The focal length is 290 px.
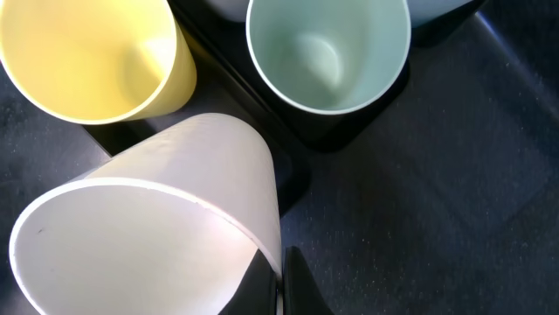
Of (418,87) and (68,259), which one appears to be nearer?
(68,259)

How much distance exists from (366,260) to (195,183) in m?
0.191

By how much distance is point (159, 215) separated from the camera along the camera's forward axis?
11.6 centimetres

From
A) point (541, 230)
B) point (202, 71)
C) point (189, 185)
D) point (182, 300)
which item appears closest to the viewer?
point (189, 185)

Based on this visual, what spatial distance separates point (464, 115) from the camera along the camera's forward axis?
0.211 metres

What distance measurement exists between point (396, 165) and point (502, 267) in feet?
0.399

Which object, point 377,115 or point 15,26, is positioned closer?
point 15,26

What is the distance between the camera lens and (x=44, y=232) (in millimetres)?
77

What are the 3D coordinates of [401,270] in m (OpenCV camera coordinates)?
(0.097, 0.087, 0.224)

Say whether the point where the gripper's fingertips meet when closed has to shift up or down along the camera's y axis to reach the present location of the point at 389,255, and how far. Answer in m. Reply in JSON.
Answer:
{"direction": "down", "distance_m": 0.039}

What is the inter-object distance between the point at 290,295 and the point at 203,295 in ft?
0.171

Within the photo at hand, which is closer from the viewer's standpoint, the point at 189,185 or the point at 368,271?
the point at 189,185

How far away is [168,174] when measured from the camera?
67mm

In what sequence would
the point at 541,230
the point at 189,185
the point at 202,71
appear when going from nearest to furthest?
the point at 189,185 < the point at 202,71 < the point at 541,230

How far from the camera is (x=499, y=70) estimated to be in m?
0.208

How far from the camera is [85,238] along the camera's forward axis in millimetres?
90

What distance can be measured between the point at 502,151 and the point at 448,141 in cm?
4.4

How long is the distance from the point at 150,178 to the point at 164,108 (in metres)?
0.112

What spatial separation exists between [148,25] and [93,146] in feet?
0.308

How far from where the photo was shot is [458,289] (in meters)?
0.227

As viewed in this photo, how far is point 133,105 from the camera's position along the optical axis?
19.2cm

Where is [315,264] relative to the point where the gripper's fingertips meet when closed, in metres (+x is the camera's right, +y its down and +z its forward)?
(0.029, 0.046, 0.122)

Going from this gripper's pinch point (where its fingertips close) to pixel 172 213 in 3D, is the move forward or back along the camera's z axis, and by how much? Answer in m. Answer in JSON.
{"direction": "forward", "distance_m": 0.024}

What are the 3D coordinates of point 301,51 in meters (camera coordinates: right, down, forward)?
(0.017, -0.079, 0.208)

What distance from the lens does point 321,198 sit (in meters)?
0.215

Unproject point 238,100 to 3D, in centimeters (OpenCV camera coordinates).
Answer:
(-2.8, -4.3, 20.6)

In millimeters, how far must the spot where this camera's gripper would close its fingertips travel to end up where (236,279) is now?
24
